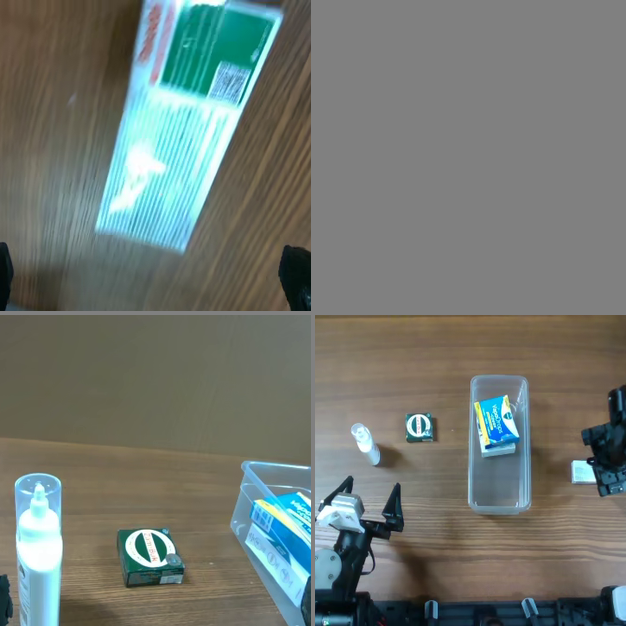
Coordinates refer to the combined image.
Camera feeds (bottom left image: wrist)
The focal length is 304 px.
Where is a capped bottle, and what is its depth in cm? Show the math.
Pixel: (38, 562)
Endpoints: (17, 561), (62, 560)
Size in pixels = √((62 − 17)² + (561 − 560)²) = 45 px
True size ≈ 2.9 cm
Depth = focal length × true size ÷ size in pixels = 304 × 2.9 ÷ 45 = 19.6 cm
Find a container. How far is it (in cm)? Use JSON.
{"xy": [269, 560], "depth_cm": 34.2}
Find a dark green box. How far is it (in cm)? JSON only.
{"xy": [150, 557], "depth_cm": 32.3}
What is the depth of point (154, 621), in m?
0.282
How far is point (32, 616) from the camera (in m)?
0.222
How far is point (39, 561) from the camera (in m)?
0.200
